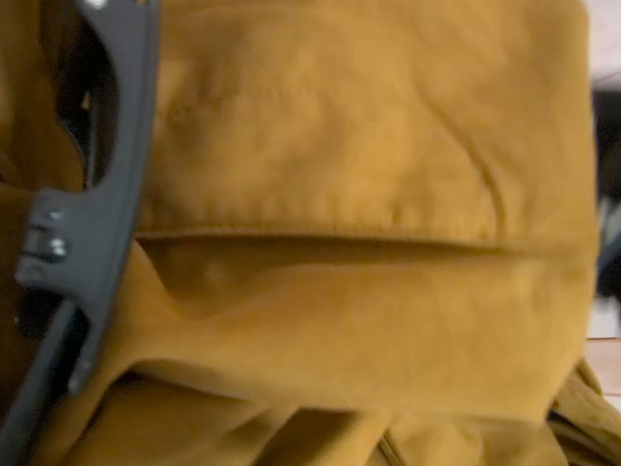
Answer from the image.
Need depth of the point at (549, 13) from the camera. Use inches. Digits only.
Answer: 4.2
In terms of depth, which comes first from the camera: the point at (101, 86) or the point at (480, 74)?
Answer: point at (101, 86)
Range to the point at (514, 457) in inches? Digits only.
Answer: 9.5
How far does the camera sit from the point at (542, 98) in inches? Digits only.
Answer: 4.0
The point at (125, 82) is how far from the camera in inches? Digits only.
Answer: 2.9
How far back from the lens is the point at (512, 108) in inches? Digits only.
Answer: 3.9
